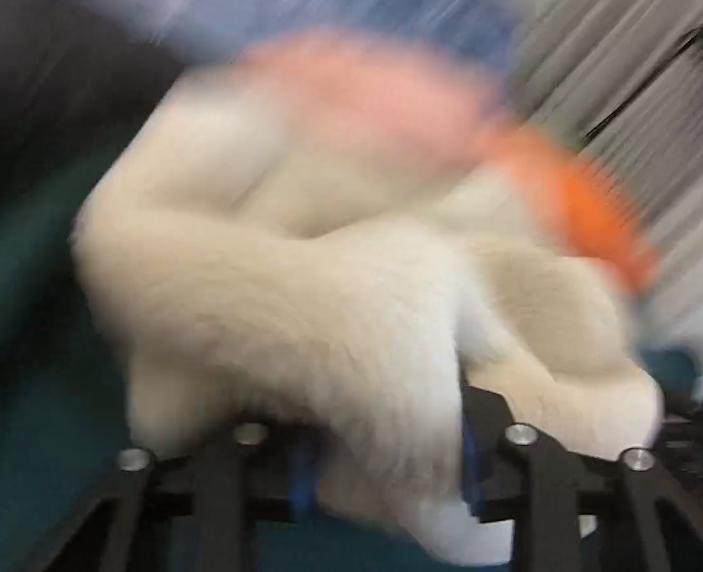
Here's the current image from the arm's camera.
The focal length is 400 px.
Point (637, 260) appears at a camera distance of 38.0 cm.
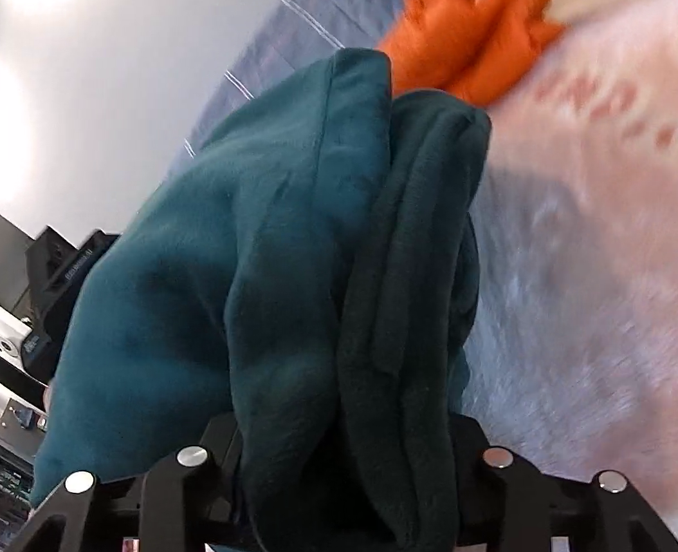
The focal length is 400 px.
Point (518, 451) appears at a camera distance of 13.4 cm.
